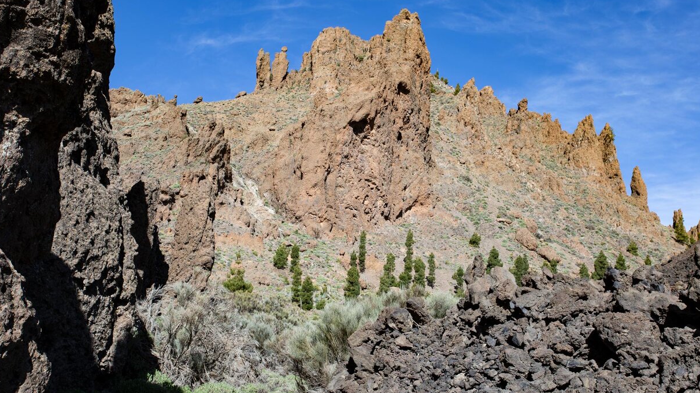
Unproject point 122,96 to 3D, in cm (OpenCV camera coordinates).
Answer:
(-2548, -1127, 6003)

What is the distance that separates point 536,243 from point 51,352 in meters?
42.4

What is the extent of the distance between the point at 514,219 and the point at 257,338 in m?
34.7

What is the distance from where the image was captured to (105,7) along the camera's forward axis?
24.8ft

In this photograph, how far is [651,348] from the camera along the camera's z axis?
604cm

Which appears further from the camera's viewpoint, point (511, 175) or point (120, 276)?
point (511, 175)

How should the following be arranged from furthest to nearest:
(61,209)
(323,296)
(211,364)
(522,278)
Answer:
1. (323,296)
2. (211,364)
3. (522,278)
4. (61,209)

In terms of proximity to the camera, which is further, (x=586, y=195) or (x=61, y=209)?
(x=586, y=195)

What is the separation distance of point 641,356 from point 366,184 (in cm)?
3377

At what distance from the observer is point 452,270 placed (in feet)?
124

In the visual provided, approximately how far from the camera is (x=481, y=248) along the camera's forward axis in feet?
135

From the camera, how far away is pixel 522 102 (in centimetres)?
7180

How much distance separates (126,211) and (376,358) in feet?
17.1

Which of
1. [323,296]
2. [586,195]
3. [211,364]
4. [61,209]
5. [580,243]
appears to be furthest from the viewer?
[586,195]

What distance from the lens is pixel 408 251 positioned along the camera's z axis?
121 feet

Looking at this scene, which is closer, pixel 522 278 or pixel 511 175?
pixel 522 278

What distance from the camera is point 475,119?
58598mm

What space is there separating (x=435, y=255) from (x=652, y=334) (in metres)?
33.2

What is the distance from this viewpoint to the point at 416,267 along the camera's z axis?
34.6m

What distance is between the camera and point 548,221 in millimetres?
50615

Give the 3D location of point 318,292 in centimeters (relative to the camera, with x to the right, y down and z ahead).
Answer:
(-180, 557, 3078)

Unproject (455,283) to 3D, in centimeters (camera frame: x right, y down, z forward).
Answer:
(713, 585, 3609)

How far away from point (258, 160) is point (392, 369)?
1533 inches
